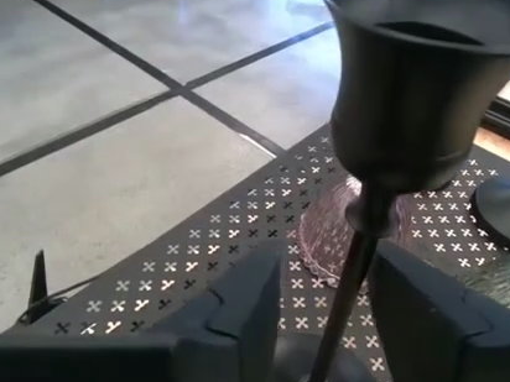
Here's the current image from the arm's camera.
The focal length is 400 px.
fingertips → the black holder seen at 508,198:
21.3 centimeters.
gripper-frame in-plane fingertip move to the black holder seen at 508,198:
Right 13.8 centimeters / down 4.4 centimeters.
